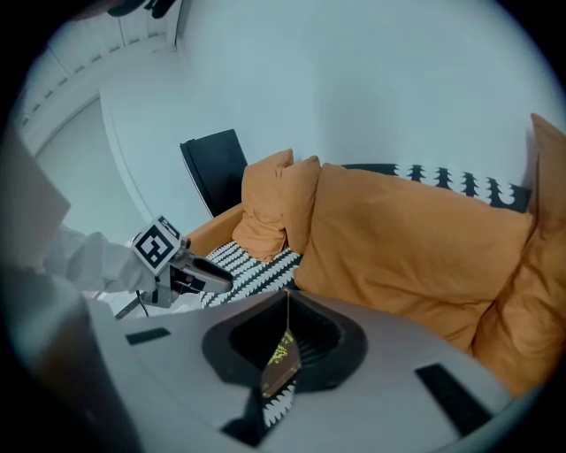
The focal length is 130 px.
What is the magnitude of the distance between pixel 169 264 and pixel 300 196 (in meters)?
0.382

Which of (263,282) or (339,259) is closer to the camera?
(339,259)

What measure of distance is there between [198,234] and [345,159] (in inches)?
32.11

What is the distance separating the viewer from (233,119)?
75.7 cm

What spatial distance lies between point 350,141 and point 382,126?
0.113 m

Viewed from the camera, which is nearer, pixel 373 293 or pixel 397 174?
pixel 373 293

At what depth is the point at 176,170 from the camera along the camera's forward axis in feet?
3.508

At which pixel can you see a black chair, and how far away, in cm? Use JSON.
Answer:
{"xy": [217, 168], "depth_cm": 81.9}

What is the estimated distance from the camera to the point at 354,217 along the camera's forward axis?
263mm

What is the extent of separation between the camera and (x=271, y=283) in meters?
0.446

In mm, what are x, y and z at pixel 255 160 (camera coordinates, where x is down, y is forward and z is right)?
(-445, 849, -208)

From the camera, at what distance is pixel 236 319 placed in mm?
59

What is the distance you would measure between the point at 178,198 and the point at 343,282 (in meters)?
1.582

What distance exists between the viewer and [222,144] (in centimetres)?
79.3

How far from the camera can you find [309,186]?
40.6cm

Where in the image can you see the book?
[281, 358]

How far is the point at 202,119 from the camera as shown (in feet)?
3.354

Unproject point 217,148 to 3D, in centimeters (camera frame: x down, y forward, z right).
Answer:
(-52.8, 77.9, -46.6)

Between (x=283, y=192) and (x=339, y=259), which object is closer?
(x=339, y=259)
